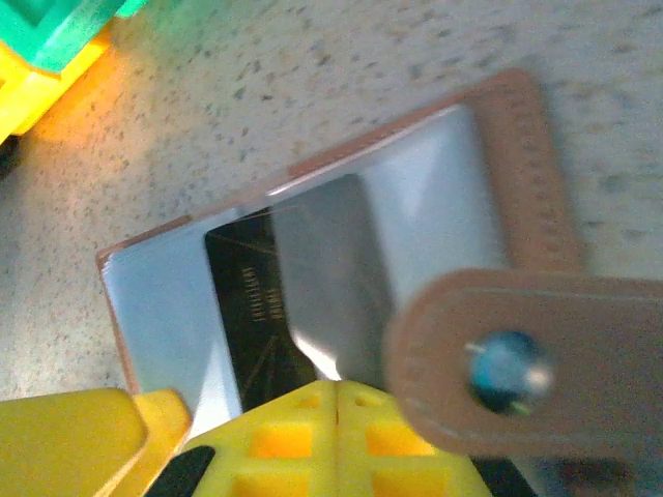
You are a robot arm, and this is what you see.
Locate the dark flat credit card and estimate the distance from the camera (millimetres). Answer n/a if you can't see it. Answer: (254,300), 107 mm
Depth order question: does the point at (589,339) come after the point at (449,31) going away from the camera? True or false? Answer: False.
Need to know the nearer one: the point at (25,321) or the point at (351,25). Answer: It's the point at (351,25).
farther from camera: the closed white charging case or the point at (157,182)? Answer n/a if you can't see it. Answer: n/a
